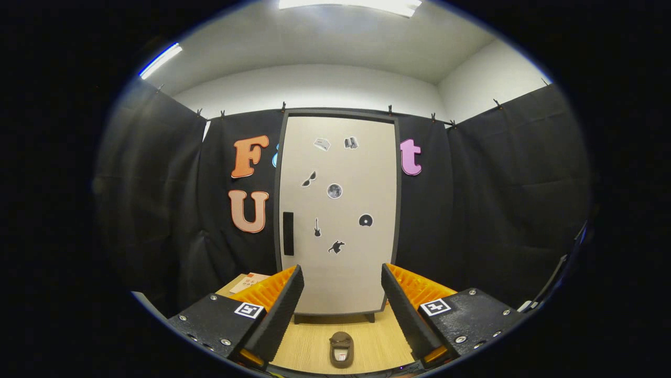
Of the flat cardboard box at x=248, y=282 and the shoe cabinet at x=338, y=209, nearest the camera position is the shoe cabinet.
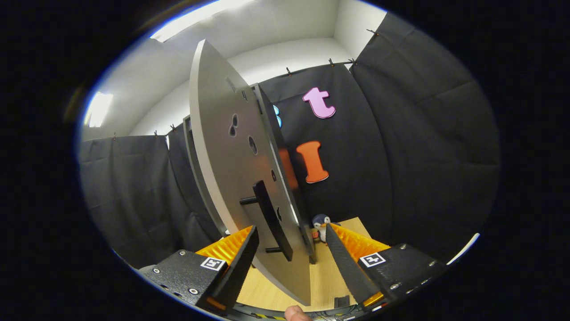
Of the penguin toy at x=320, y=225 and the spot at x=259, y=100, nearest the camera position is the spot at x=259, y=100.
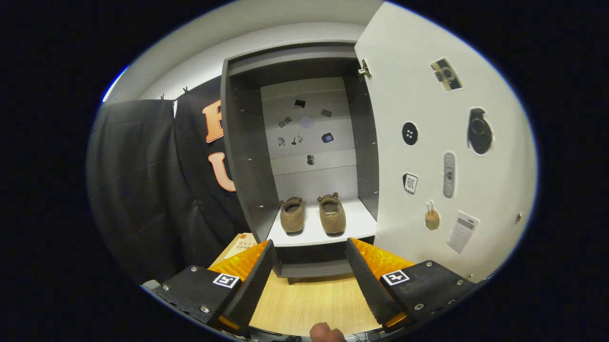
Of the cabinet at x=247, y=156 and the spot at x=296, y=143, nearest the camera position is the cabinet at x=247, y=156.
